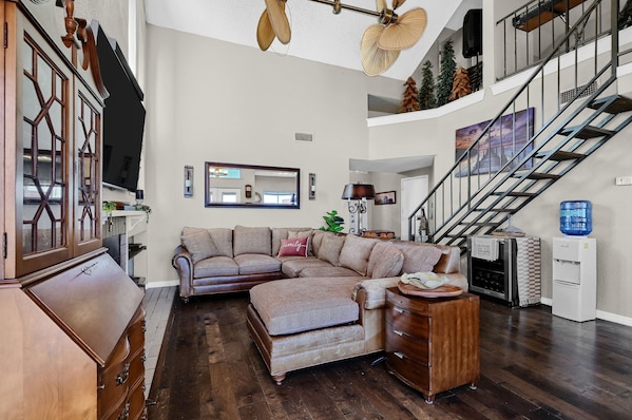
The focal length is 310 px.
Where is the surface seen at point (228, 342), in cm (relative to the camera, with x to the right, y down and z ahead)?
(-82, 124, 283)

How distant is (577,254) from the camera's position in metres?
3.41

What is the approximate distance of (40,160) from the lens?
0.94 m

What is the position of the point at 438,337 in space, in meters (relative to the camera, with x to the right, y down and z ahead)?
(0.78, 0.81, 1.96)

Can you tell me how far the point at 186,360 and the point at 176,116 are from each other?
4.09m

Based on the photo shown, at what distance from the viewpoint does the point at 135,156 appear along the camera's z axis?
10.5 ft

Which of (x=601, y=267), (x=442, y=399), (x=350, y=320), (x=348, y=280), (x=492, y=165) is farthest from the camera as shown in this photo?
(x=492, y=165)

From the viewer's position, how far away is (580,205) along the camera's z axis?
3.56 meters

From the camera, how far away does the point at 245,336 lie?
2.98 meters

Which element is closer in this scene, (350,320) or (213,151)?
(350,320)

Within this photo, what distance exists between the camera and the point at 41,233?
3.10 ft

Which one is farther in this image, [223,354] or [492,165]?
[492,165]

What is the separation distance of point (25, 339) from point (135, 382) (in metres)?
0.63

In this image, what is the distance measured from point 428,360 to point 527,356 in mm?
1255

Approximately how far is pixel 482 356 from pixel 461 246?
9.14 ft

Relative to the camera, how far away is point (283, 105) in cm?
587

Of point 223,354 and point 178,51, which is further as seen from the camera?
point 178,51

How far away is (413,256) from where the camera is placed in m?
2.89

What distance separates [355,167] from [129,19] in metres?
4.64

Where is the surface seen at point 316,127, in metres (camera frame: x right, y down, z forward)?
(-0.01, -1.65, 6.13)

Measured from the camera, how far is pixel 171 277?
5.08 meters

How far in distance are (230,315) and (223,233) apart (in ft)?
5.52

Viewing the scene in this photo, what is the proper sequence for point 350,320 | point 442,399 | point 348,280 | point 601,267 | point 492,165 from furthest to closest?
point 492,165
point 601,267
point 348,280
point 350,320
point 442,399
